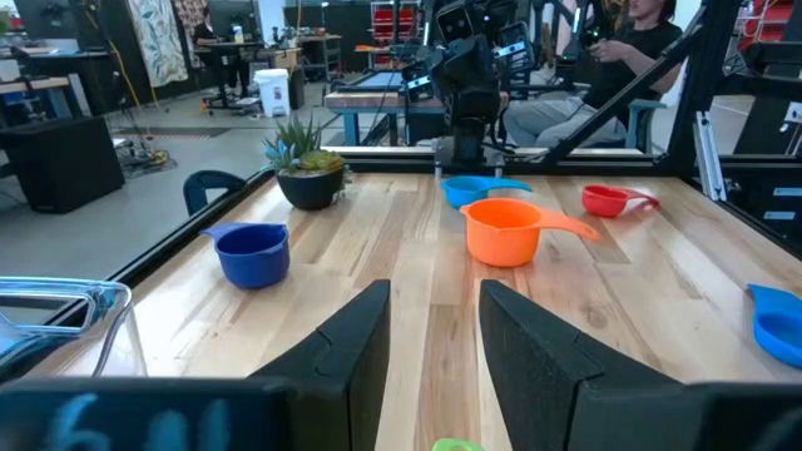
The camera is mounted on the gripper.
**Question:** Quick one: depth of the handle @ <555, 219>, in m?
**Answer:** The handle @ <555, 219> sits about 0.435 m away.

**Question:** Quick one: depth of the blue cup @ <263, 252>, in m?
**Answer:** The blue cup @ <263, 252> sits about 0.407 m away.

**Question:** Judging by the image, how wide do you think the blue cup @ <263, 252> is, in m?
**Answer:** My estimate is 0.069 m.

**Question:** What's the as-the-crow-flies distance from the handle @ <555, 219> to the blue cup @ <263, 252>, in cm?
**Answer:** It comes to 30.7 cm.

